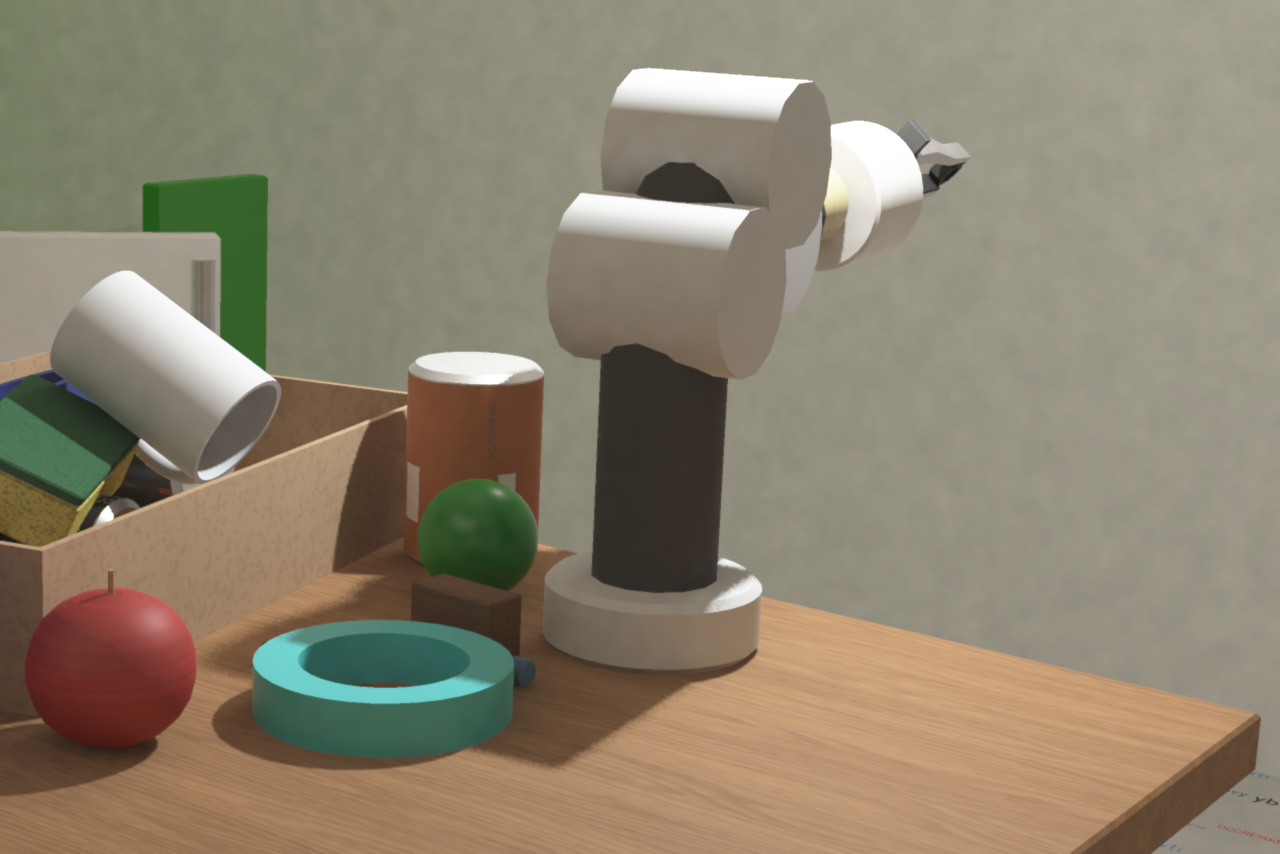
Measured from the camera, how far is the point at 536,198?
3895mm

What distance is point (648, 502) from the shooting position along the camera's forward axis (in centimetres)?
106.1

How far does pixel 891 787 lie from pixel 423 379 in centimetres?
38.4

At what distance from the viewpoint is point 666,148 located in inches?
42.08

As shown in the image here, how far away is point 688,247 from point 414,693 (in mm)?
241

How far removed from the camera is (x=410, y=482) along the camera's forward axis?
121.4 cm

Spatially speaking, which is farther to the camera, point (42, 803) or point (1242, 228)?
point (1242, 228)

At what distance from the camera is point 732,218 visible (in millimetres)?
1030

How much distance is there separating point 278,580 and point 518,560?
12.4 centimetres

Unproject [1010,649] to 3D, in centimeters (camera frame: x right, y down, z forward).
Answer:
(59.9, 36.0, 361.0)

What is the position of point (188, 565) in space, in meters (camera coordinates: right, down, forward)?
(-0.215, 0.066, 1.061)

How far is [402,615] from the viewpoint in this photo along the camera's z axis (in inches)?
44.55

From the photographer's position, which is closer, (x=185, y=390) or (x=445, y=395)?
(x=185, y=390)

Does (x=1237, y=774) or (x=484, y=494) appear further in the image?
(x=484, y=494)

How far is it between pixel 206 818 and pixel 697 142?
39.9cm

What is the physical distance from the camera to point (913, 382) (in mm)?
3613

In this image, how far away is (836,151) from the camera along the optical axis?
4.084 feet

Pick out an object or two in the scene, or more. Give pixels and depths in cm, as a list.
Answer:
- mug (164, 379): 111.0 cm
- ball (478, 534): 113.0 cm
